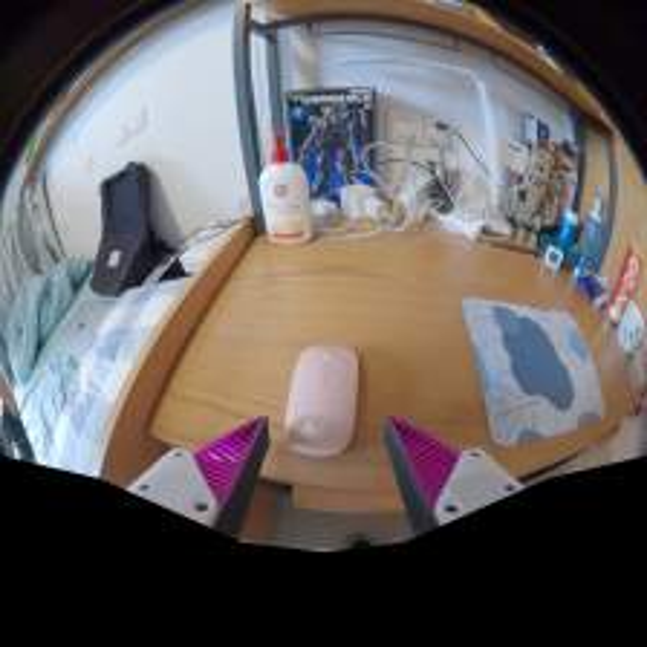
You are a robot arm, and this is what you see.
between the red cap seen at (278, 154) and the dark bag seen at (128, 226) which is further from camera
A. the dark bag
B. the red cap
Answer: A
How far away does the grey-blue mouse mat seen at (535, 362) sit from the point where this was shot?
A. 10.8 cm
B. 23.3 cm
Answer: B
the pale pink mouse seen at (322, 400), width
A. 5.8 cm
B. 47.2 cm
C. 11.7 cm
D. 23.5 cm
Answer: A
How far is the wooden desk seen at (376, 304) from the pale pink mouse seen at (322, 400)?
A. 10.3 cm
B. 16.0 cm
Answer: B
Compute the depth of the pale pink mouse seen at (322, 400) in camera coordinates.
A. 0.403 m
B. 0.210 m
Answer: B
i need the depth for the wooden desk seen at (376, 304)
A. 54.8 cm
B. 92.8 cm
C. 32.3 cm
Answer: C
